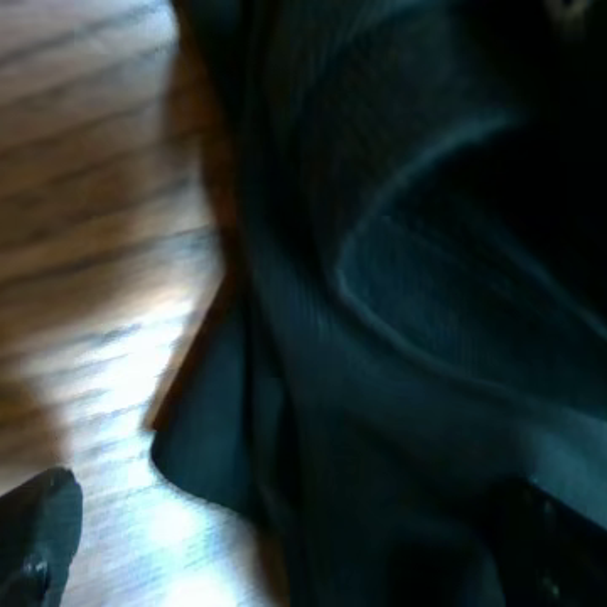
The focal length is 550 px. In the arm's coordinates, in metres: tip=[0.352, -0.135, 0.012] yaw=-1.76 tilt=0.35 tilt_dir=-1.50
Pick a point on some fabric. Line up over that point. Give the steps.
Fabric: at (531, 312)
Spot straight below the gripper: (263, 453)
Offset right in the picture ≈ 0.041 m
Offset up in the picture ≈ 0.032 m
Picture right, in the arm's axes = (cos(yaw), sin(yaw)) = (cos(-1.76), sin(-1.76)) = (-0.188, -0.982)
Picture up, in the arm's axes = (-sin(yaw), cos(yaw)) = (0.982, -0.188)
Move = offset right × picture right + offset up × picture up = 0.041 × (-0.188, -0.982) + 0.032 × (0.982, -0.188) = (0.024, -0.046) m
New position = tip + move = (0.352, -0.135) + (0.024, -0.046) = (0.376, -0.181) m
Length of the move = √(0.024² + (-0.046)²) = 0.052 m
Lined up to begin with (within 0.02 m)? 0.052 ≥ 0.02, so no
